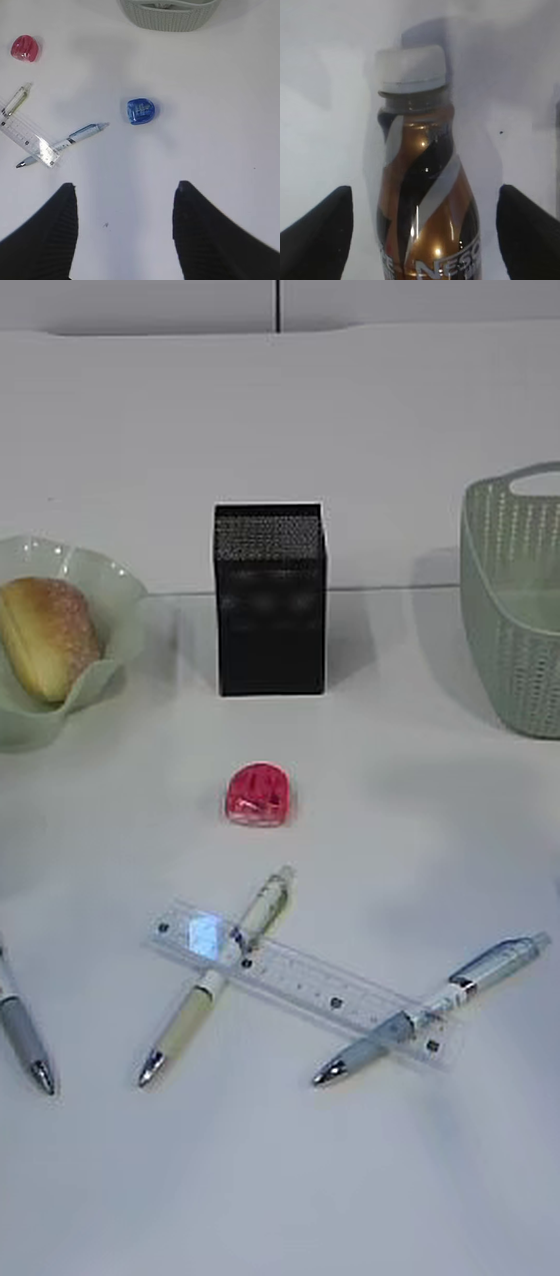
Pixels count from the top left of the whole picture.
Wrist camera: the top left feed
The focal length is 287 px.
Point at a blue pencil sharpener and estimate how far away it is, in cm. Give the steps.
Pixel: (140, 111)
Opposite edges: (127, 111), (155, 111)
Size in the image = 155 - 127 = 28 px
Actual size ~ 4.1 cm
Distance = focal length * actual size / size in the image = 287 * 4.1 / 28 = 42.0 cm
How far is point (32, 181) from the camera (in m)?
0.435
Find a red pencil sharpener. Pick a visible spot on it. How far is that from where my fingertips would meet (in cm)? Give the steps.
Where the fingertips would meet: at (123, 190), depth ~ 12.1 cm
Red pencil sharpener: at (25, 47), depth ~ 46.1 cm
Forward = object depth - fingertip depth = 46.1 - 12.1 = 34.0 cm
Right of the fingertips ~ -15.9 cm
Down from the fingertips ~ -15.7 cm
Distance = sqrt(forward**2 + right**2 + down**2) = sqrt(34.0**2 + (-15.9)**2 + (-15.7)**2) = 40.7 cm
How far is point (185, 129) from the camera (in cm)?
42.6
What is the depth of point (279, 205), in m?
0.393
